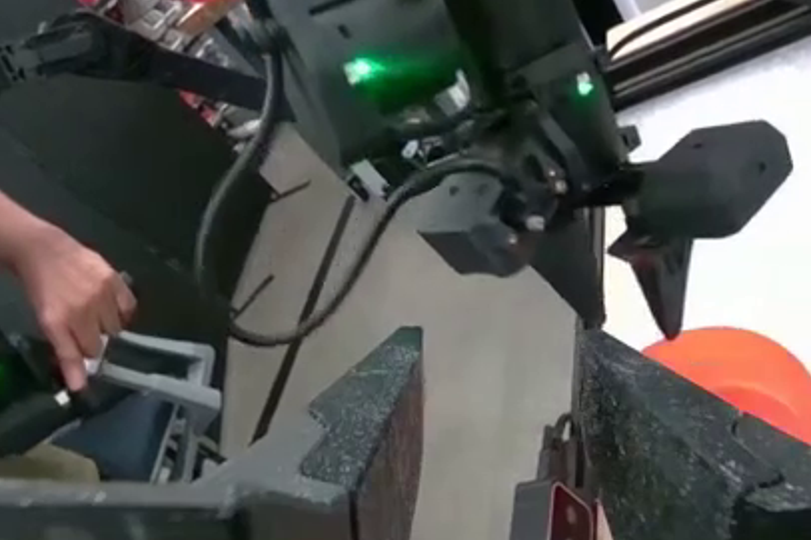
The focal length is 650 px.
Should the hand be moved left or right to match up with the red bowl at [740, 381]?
Right
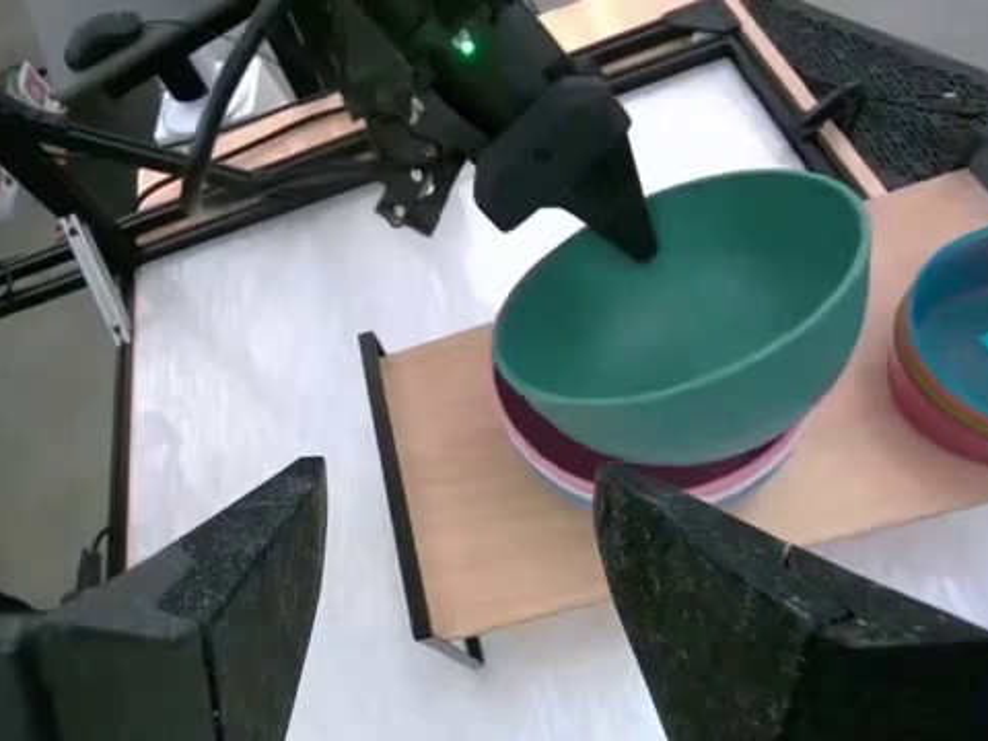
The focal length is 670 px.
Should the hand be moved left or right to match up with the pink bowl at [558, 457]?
Right
